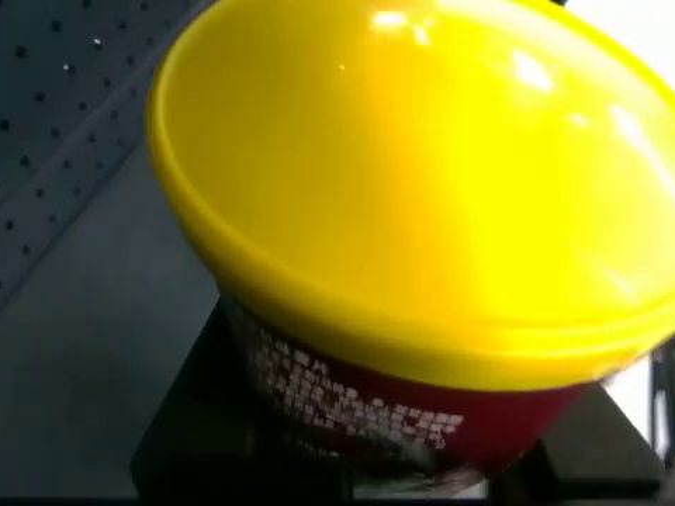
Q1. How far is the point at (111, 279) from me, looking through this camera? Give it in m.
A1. 0.270

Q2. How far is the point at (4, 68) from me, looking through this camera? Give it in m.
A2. 0.206

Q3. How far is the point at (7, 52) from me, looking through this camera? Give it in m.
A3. 0.205

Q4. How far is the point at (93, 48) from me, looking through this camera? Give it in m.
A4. 0.259

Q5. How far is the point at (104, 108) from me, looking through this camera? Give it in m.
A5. 0.283

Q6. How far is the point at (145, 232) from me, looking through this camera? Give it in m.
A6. 0.292

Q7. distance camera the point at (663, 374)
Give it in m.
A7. 0.494

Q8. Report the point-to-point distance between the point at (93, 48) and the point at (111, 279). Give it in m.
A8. 0.132

